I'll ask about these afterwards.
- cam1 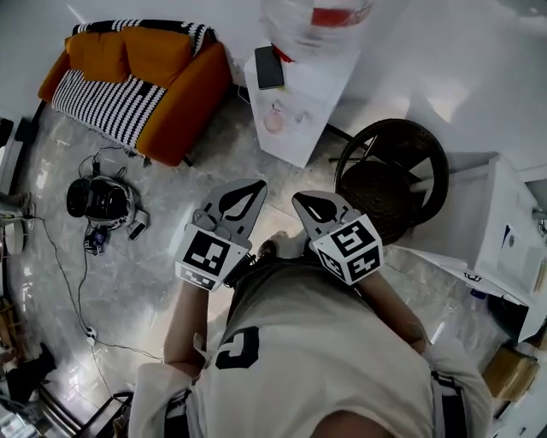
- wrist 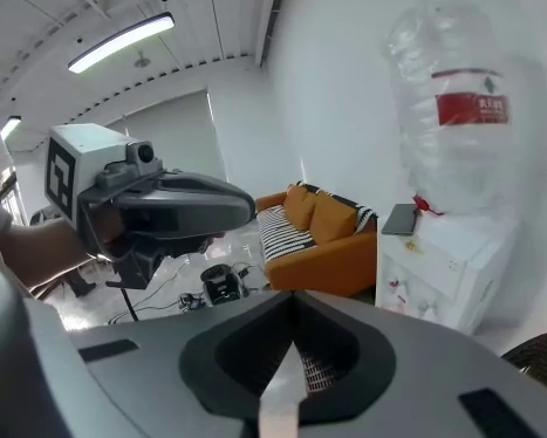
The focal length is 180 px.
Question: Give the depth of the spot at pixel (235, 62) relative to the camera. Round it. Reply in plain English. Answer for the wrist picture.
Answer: 8 feet.

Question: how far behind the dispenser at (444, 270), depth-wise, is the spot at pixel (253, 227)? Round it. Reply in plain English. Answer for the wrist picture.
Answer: About 9 feet.

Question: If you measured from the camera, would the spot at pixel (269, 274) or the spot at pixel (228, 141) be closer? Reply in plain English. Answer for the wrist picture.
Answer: That's the spot at pixel (269, 274).

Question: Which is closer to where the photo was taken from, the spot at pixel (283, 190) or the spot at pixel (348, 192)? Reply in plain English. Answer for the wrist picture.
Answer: Pretty sure it's the spot at pixel (348, 192).

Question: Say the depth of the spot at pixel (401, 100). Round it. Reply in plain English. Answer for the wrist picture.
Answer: About 1 foot.

